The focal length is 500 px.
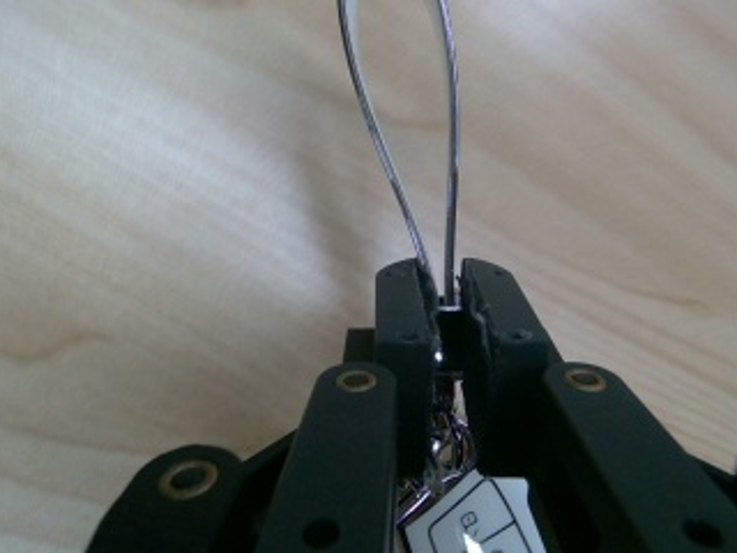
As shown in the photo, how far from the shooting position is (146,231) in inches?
4.95

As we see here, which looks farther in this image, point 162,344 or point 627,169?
point 627,169

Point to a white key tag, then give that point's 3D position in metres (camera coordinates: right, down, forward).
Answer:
(477, 521), at (0.025, 0.056, 0.113)

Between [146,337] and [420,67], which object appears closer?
[146,337]

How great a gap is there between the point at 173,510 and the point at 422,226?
10.4 cm

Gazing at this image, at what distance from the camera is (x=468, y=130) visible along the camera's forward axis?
0.488ft

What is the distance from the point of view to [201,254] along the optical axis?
0.128 meters

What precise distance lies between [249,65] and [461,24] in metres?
0.066

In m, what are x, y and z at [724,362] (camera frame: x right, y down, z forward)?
(0.122, 0.030, 0.164)

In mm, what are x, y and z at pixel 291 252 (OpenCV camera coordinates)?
(-20, -6, 133)

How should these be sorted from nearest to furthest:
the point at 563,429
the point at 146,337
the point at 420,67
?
the point at 563,429 < the point at 146,337 < the point at 420,67

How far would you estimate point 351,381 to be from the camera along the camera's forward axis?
73mm

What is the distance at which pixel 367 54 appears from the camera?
0.143 metres

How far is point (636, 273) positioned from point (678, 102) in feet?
0.213

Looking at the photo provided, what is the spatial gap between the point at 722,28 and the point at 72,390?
240mm

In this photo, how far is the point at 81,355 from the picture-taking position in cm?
12.0

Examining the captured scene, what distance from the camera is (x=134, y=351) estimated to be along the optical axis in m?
0.123

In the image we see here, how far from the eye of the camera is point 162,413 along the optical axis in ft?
0.404
